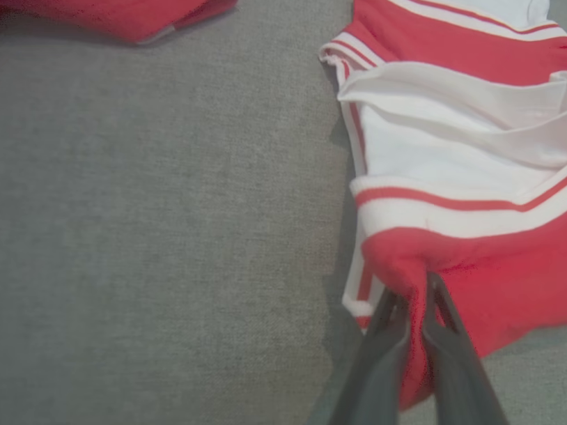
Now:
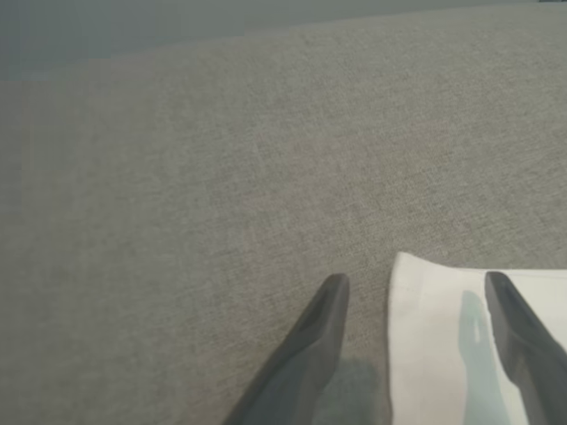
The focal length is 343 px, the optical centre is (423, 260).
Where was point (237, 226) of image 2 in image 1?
out of view
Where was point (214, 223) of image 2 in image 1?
out of view
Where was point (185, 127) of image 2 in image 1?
out of view
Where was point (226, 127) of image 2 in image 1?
out of view
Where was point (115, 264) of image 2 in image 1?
out of view
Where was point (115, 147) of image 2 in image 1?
out of view
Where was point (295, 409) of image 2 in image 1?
on the gripper
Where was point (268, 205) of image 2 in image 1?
out of view
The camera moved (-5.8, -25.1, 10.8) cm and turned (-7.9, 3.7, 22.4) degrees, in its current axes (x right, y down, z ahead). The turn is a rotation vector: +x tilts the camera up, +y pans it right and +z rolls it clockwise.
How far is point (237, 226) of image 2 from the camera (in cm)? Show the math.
In image 1: out of view, so can't triangulate
Depth by eye ~ 12.0 cm
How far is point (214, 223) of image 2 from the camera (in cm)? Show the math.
In image 1: out of view, so can't triangulate
Depth by eye ~ 11.9 cm
